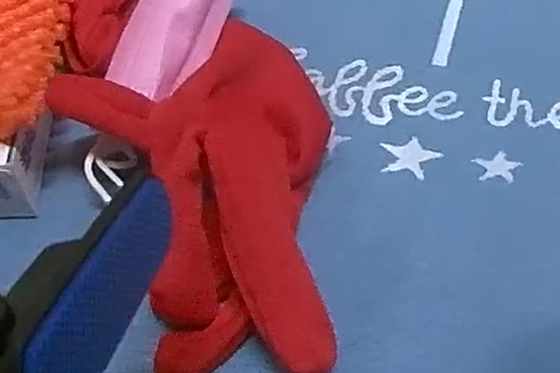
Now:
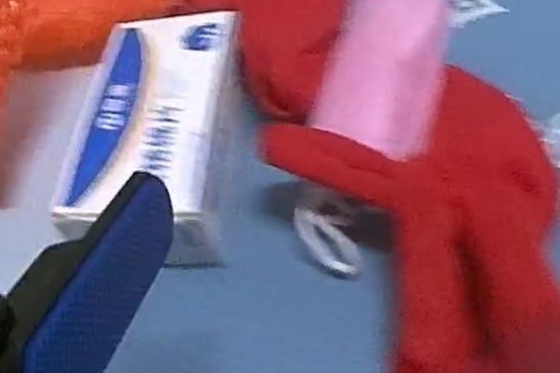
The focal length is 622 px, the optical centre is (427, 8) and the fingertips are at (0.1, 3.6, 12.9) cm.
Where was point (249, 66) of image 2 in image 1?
[66, 31]
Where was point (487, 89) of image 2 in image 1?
[266, 40]
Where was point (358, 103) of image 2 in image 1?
[138, 54]
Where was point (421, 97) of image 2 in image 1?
[194, 47]
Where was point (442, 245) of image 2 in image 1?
[184, 180]
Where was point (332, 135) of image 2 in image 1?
[109, 84]
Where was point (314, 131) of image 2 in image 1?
[96, 81]
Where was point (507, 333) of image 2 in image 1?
[237, 265]
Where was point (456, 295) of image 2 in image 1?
[199, 229]
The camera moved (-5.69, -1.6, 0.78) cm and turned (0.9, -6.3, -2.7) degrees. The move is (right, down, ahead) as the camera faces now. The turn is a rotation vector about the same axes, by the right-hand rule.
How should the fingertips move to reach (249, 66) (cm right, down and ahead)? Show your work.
Same point in image 1: (66, 31)
Lens distortion: too large to triangulate
Depth by eye ~ 23.5 cm
Right of the camera ~ -6.9 cm
Down from the camera ~ 2.3 cm
Offset = (right, down, depth) - fingertips = (-6.9, 2.3, 23.5) - (0.1, 3.6, 12.9) = (-7.0, -1.3, 10.6) cm
Is that point where the fingertips would close? no
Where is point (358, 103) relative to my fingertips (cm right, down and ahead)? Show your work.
Same point in image 1: (138, 54)
Lens distortion: too large to triangulate
Depth by eye ~ 20.7 cm
Right of the camera = (x - centre x) * depth / focal length = (358 - 427) * 20.7 / 622 = -2.3 cm
Down from the camera = (y - centre y) * depth / focal length = (103 - 8) * 20.7 / 622 = 3.2 cm
Offset = (right, down, depth) - fingertips = (-2.3, 3.2, 20.7) - (0.1, 3.6, 12.9) = (-2.4, -0.4, 7.8) cm
Is that point where the fingertips would close? no
